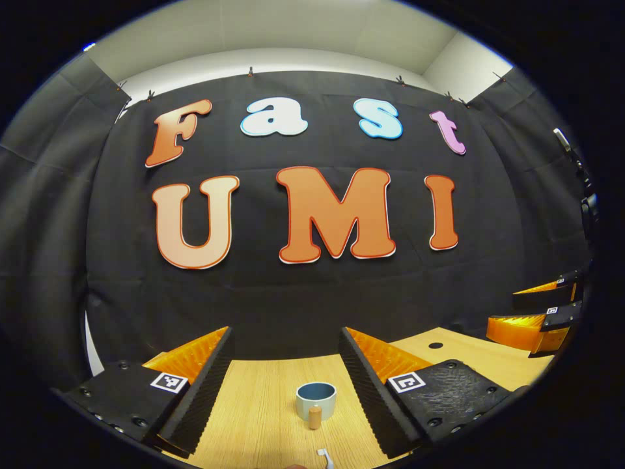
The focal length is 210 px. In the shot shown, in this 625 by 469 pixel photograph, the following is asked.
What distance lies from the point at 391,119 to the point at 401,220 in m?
0.447

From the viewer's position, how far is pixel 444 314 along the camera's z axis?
2.075 ft

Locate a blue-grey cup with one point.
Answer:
(317, 398)

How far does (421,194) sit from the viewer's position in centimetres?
62.2

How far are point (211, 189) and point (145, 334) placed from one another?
2.059 feet

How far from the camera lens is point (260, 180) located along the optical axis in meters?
0.551

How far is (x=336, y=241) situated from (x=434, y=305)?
46.9cm

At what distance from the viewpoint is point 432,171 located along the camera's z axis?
24.88 inches

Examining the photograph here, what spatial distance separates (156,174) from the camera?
49.3 centimetres

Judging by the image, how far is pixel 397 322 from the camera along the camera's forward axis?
1.988ft

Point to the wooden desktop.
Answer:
(254, 416)

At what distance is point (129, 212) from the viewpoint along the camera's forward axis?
1.557ft

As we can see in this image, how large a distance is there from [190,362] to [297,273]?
48.5 cm

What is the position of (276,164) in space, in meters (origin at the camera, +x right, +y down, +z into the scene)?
(-0.099, -0.230, 0.562)

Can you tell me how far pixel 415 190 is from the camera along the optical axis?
621mm

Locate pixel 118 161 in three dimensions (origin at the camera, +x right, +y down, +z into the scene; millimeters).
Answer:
(-694, -320, 461)
